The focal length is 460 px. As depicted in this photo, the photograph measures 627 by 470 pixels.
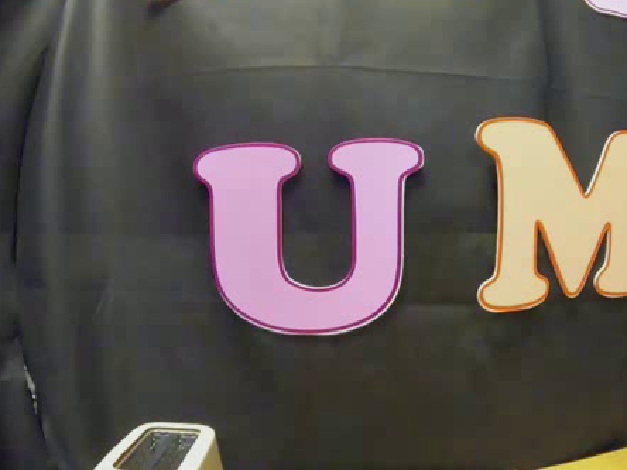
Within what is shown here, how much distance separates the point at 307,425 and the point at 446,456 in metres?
0.225

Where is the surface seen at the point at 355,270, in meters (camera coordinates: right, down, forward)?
(0.055, 0.053, 0.594)

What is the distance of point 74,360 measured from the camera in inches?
24.36

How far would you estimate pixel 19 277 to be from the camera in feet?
2.039

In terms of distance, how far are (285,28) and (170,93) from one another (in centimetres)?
20.1

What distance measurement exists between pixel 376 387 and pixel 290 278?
211 millimetres

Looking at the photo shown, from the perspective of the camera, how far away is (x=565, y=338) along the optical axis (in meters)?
0.577

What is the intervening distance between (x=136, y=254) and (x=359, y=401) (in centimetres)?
39.8

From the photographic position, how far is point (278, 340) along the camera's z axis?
604 millimetres

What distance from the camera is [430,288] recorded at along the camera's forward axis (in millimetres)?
588

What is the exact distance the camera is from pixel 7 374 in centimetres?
56.3

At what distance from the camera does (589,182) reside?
1.867ft

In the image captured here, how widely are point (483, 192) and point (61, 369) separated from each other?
71.4 cm

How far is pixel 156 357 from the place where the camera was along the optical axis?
0.616 m

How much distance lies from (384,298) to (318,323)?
98 millimetres

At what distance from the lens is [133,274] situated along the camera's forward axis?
61.8 centimetres

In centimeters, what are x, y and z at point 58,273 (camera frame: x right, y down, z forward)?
(-40.0, 5.6, 62.1)

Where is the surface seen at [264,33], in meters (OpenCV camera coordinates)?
(-0.084, -0.345, 0.618)
